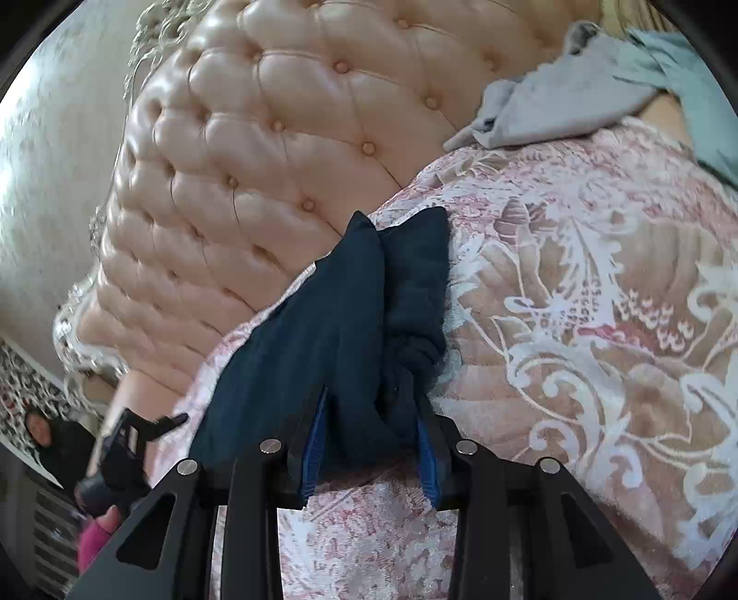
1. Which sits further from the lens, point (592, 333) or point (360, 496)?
Point (360, 496).
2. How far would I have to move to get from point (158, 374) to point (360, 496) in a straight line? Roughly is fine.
931 millimeters.
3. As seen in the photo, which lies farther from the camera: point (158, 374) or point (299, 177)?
Point (158, 374).
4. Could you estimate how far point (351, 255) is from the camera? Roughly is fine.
183 millimeters.
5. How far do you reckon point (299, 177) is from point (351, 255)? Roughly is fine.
319 millimeters.
